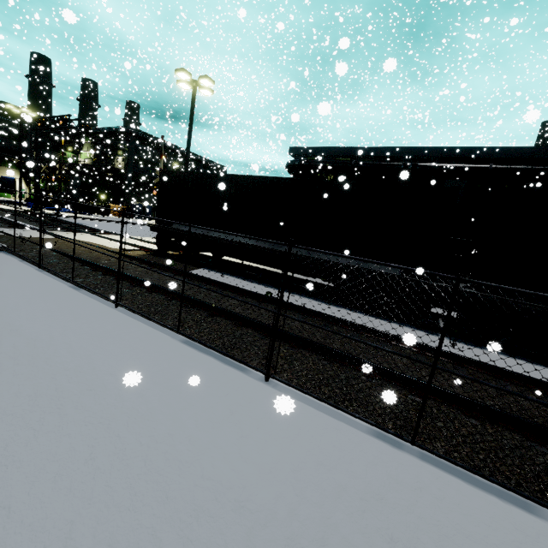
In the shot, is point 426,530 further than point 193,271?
No

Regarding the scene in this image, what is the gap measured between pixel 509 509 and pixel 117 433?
403cm

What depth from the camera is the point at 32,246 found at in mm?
10359

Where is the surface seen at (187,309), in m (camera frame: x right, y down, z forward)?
(-2.05, 0.84, 6.48)

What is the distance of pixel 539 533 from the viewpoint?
8.31 feet

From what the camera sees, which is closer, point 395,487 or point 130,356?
point 395,487

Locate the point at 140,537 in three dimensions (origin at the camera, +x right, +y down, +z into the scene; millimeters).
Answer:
(-1015, 2006, 2088)

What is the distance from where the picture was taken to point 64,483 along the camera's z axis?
7.97 feet

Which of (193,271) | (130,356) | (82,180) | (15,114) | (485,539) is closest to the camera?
(485,539)

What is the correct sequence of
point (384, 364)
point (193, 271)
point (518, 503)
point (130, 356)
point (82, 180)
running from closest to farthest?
point (518, 503) → point (130, 356) → point (384, 364) → point (193, 271) → point (82, 180)

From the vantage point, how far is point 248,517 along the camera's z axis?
7.36 feet

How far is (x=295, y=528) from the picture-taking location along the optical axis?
223 cm

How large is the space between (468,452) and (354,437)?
141 cm

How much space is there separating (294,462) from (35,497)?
230cm

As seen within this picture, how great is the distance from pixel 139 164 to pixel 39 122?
2439 cm

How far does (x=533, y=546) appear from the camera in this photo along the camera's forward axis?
2.38 meters

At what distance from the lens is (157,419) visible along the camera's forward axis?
311 cm

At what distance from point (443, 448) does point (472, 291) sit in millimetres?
5128

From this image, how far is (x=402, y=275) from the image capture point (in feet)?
26.8

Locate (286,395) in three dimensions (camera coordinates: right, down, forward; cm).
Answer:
(18, 178, 402)

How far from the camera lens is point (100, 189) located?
44000mm

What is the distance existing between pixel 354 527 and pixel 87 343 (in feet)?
14.6

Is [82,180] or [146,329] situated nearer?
[146,329]
